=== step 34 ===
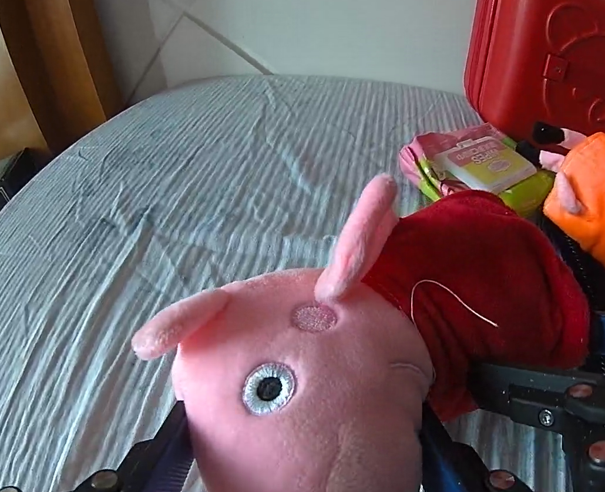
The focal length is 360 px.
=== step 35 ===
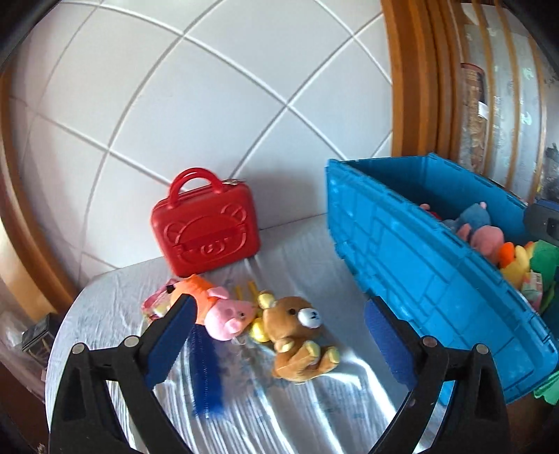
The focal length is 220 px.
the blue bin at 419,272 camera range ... 0.245 m
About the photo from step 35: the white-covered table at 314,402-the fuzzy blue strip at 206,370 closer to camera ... The white-covered table
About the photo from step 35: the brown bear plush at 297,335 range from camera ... 0.350 m
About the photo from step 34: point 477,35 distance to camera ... 0.325 m
